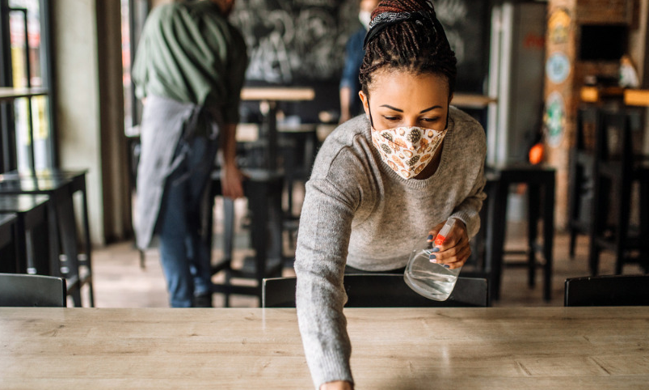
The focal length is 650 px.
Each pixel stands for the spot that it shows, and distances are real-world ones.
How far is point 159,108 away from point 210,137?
243mm

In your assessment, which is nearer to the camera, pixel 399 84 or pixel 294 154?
pixel 399 84

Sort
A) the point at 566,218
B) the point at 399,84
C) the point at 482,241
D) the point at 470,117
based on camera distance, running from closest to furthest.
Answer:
1. the point at 399,84
2. the point at 470,117
3. the point at 482,241
4. the point at 566,218

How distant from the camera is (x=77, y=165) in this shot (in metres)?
4.44

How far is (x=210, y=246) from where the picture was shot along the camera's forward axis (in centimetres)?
308

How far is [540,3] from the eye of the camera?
24.3ft

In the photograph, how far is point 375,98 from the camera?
100cm

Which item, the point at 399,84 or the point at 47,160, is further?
the point at 47,160

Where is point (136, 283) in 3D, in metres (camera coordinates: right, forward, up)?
(-1.09, 3.77, -0.51)

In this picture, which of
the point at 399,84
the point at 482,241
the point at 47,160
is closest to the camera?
the point at 399,84

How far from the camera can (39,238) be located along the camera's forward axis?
8.47 feet

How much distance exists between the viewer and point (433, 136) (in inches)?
40.2

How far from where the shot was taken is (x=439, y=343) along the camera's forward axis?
107 cm

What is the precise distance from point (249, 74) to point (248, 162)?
2463mm

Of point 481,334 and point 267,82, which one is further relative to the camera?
point 267,82

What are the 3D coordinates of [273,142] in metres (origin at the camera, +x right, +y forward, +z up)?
(-0.35, 4.45, 0.36)

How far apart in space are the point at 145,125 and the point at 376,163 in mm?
1946

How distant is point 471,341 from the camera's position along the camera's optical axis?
1.08 m

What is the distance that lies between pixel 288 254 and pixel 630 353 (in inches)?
139

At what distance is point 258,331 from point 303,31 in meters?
7.41

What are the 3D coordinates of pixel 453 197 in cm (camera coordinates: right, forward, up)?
(25, 124, 0)

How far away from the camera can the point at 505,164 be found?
3405 mm

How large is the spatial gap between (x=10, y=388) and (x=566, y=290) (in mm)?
990
